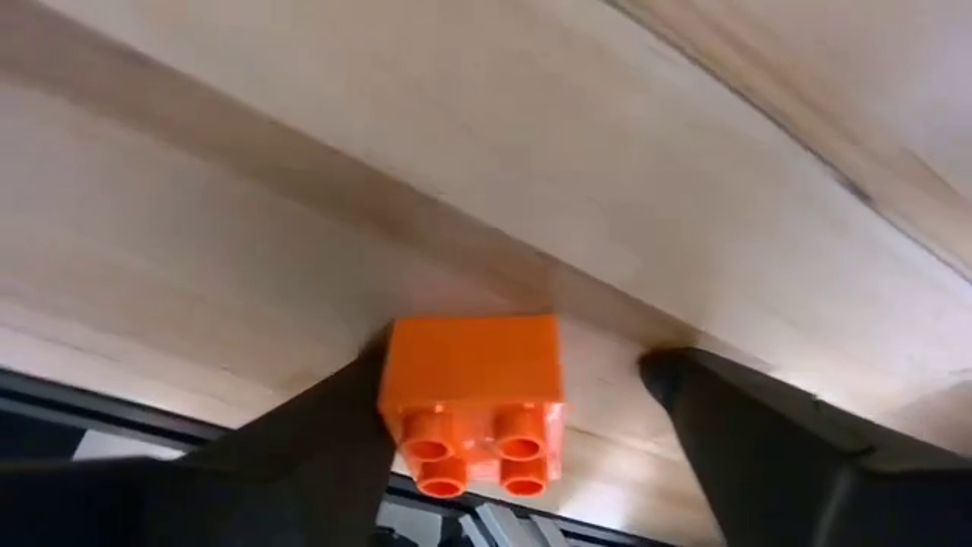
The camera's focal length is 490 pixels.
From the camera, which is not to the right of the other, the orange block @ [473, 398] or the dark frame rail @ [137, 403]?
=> the dark frame rail
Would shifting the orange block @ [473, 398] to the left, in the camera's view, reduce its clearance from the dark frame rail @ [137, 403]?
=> yes
